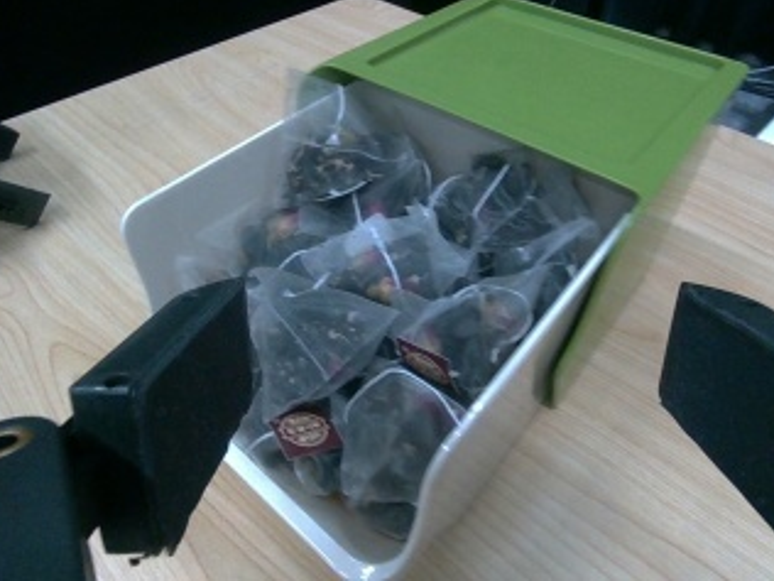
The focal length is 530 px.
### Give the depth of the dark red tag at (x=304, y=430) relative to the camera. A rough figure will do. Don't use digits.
seventeen centimetres

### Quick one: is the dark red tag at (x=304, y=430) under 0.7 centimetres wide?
no

